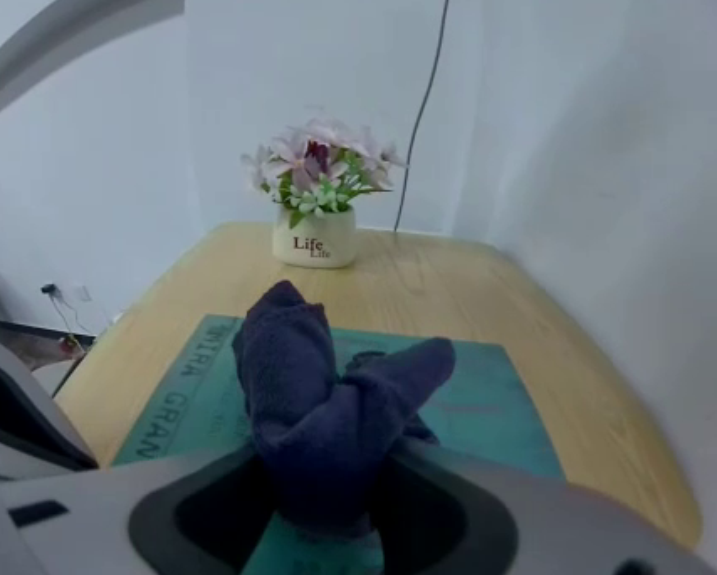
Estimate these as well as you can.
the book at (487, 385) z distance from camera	6.6 inches
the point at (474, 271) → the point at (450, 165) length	12.2 inches
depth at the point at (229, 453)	2.9 inches
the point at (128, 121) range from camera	19.2 inches
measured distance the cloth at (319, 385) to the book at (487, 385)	5.3 inches
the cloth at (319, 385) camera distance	3.7 inches
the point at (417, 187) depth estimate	24.0 inches
